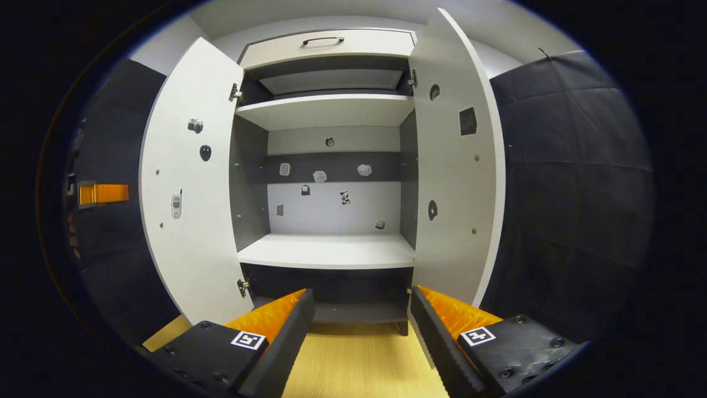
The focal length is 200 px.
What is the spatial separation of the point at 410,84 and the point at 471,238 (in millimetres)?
431

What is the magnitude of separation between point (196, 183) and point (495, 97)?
1.25 meters

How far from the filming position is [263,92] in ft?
1.92

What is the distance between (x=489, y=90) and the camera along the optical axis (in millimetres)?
153

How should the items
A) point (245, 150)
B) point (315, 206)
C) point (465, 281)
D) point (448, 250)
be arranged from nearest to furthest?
point (465, 281) → point (448, 250) → point (245, 150) → point (315, 206)

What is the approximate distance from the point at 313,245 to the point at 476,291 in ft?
1.62

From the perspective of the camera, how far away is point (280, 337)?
76 mm

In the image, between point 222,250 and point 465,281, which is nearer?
point 465,281

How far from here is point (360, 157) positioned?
2.261 feet

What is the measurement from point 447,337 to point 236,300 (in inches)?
22.18

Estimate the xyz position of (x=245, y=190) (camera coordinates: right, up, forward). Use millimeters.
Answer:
(-335, 31, 552)

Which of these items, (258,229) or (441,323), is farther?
(258,229)

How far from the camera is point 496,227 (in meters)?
0.17

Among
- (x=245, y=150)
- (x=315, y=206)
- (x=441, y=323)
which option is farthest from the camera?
(x=315, y=206)

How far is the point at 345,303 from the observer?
1.747 ft

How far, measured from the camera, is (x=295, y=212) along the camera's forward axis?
2.355 feet

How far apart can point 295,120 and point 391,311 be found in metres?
0.73

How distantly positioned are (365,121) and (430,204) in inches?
16.71

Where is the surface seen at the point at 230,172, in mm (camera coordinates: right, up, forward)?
(-337, 83, 467)

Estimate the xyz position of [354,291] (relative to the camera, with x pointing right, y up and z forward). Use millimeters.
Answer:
(2, -350, 596)

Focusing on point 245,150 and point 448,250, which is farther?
point 245,150

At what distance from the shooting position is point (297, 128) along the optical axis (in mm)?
679

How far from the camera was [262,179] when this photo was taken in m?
0.66
